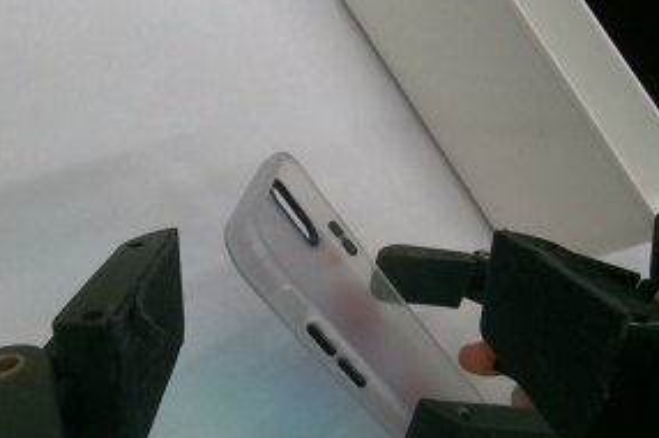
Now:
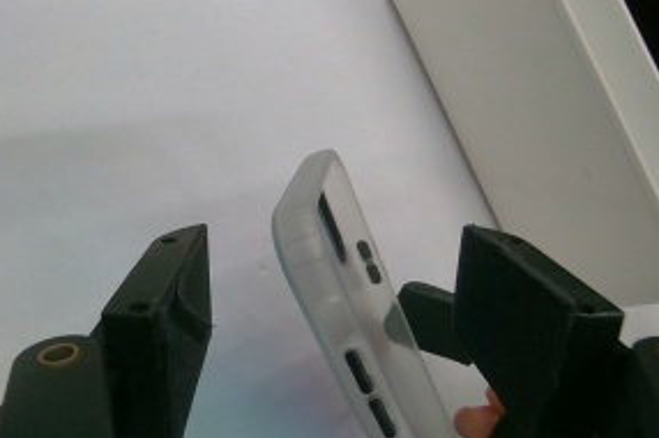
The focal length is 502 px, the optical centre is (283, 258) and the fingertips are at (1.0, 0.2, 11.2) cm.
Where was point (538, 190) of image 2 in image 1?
[498, 153]
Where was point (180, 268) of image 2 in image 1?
[142, 274]
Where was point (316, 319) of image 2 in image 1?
[277, 306]
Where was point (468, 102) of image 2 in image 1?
[422, 78]
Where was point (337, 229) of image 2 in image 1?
[307, 216]
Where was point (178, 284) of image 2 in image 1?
[138, 291]
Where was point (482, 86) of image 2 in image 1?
[433, 61]
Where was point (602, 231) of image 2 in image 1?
[564, 186]
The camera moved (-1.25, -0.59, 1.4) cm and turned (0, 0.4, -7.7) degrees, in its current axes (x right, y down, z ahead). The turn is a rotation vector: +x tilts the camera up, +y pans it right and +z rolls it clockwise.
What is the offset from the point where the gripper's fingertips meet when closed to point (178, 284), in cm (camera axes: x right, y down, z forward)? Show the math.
Same point in image 1: (138, 291)
Lens distortion: small
Corrected for the turn = (138, 291) rotated by (0, -0.4, 7.7) degrees = (131, 271)
Shift in x = 131 - 178 = -47 px
Pixels from centre = 131 - 283 = -152 px
Depth = (focal length * move right - pixels from centre * move ahead) / shift = (502 * (-1.25) - (-152) * 1.4) / (-47) = (-627.5 - (-212.8)) / (-47) = -414.7 / (-47) = 8.8 cm
Right of the camera = (x - centre x) * depth / focal length = (178 - 283) * 8.8 / 502 = -1.8 cm
Down from the camera = (y - centre y) * depth / focal length = (284 - 258) * 8.8 / 502 = 0.5 cm
From the fingertips = (right, down, depth) - fingertips = (-1.8, 0.5, 8.8) - (1.0, 0.2, 11.2) = (-2.8, 0.3, -2.4) cm
Between the fingers? maybe
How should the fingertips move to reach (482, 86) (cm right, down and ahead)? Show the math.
Same point in image 1: (433, 61)
Lens distortion: small
Corrected for the turn = (433, 61) rotated by (0, -0.4, 7.7) degrees = (454, 83)
Shift in x = 454 - 482 = -28 px
Pixels from centre = 454 - 283 = 171 px
Depth = (focal length * move right - pixels from centre * move ahead) / shift = (502 * (-1.25) - 171 * 1.4) / (-28) = (-627.5 - 239.4) / (-28) = -866.9 / (-28) = 31.0 cm
Right of the camera = (x - centre x) * depth / focal length = (482 - 283) * 31.0 / 502 = 12.3 cm
Down from the camera = (y - centre y) * depth / focal length = (86 - 258) * 31.0 / 502 = -10.6 cm
From the fingertips = (right, down, depth) - fingertips = (12.3, -10.6, 31.0) - (1.0, 0.2, 11.2) = (11.3, -10.8, 19.8) cm
Between the fingers? no
